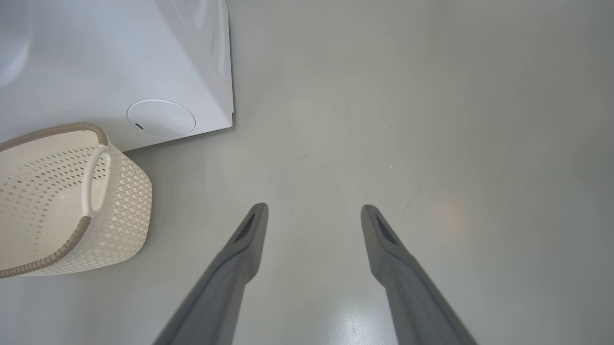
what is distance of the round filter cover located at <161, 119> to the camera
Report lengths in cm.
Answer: 40.1 cm
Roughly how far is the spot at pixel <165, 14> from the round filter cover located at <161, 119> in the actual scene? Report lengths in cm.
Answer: 18.1 cm
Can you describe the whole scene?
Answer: The view looks down at a smooth, mostly empty grey floor. A white appliance with a round cover near its base stands at the upper left, with a cream perforated basket with a brown rim in front of it. Two dark gripper fingers extend up from the bottom edge.
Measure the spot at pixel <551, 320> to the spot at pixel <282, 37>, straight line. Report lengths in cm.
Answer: 69.5 cm
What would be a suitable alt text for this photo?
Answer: A gripper's two dark fingers reach over a bare grey floor, with a cream basket beside a white appliance.
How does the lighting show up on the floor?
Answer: As soft, faint reflections
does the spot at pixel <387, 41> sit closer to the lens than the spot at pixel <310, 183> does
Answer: No
